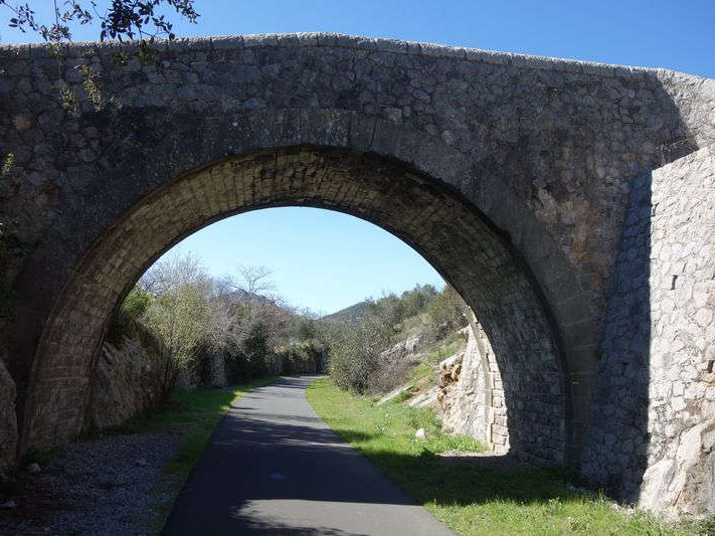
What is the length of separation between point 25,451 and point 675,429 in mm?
7440

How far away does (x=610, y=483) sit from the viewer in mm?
7552

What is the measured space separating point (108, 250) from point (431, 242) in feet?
16.0

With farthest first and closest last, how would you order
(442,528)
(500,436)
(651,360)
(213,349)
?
1. (213,349)
2. (500,436)
3. (651,360)
4. (442,528)

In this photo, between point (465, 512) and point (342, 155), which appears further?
point (342, 155)

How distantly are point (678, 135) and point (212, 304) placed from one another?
88.1ft

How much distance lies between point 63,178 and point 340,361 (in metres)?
19.3

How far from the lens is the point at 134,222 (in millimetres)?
8632

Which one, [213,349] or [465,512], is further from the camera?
[213,349]

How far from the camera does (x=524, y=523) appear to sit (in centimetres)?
619

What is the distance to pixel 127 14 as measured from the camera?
4973 millimetres

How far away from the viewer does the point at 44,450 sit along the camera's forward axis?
27.6ft

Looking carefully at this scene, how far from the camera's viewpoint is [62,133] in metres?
7.98

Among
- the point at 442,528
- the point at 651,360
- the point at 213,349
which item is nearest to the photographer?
the point at 442,528

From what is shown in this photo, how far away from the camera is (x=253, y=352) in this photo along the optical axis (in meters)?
34.5

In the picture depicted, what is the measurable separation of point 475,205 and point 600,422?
3182mm

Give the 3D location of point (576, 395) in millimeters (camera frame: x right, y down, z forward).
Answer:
(2872, 1673, 8461)

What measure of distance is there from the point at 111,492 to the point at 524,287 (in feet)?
19.1

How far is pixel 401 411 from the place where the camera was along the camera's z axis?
16.3m

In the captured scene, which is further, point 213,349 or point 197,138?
point 213,349

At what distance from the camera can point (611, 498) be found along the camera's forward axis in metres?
7.36

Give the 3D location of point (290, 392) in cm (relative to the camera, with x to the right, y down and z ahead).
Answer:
(-288, 533, 2743)

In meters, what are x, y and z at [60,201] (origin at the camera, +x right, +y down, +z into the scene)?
(-3.66, -0.82, 7.89)
